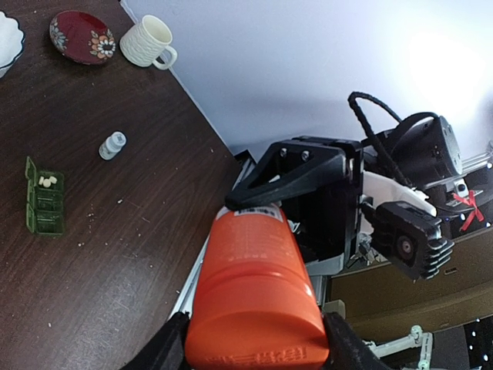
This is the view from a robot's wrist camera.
| horizontal and vertical fingertip correction for the orange bottle at pixel x=257, y=317 | 0 inches right, 1 inch up |
| the green box at pixel x=45, y=200 left/right of gripper | left |
| measured depth of the green box at pixel x=45, y=200 | 11 inches |
